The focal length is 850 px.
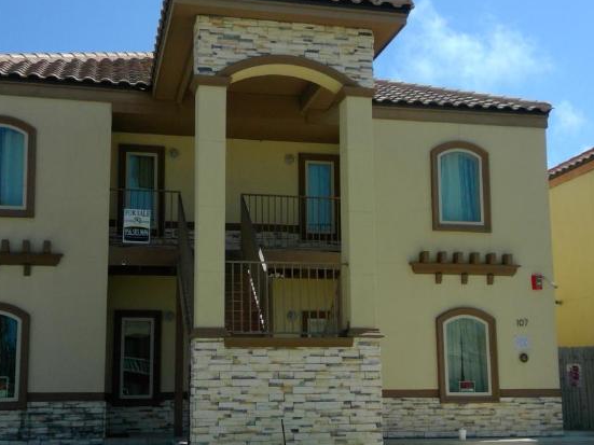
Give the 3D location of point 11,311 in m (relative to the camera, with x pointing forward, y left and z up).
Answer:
(14.88, 5.05, -1.58)

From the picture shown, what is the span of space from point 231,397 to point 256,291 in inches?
129

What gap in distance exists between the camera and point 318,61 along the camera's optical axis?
43.4 ft

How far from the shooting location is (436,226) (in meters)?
17.1

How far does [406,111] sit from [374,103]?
0.75 m

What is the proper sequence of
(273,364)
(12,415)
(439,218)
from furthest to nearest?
1. (439,218)
2. (12,415)
3. (273,364)

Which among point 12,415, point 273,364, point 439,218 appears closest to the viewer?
point 273,364

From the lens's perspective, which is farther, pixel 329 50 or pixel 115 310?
pixel 115 310

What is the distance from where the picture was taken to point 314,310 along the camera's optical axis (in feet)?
57.5

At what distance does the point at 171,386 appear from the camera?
54.9ft

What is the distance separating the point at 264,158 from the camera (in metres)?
18.0

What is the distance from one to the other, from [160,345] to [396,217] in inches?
211

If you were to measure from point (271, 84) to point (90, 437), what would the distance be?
275 inches

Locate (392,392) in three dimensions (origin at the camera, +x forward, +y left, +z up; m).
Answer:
(16.18, -1.84, -3.27)

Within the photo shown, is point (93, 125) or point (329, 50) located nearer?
point (329, 50)

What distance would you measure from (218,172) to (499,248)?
287 inches

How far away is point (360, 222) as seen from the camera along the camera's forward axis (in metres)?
13.0

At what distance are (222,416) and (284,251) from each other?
4.78 meters

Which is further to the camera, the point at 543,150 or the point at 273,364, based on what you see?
the point at 543,150

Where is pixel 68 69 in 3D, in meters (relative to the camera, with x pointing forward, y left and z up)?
(16.85, 4.52, 3.03)

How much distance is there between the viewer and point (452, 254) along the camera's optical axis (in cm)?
1694

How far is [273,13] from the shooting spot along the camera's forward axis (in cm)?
1291

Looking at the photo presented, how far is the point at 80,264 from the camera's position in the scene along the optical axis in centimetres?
1530
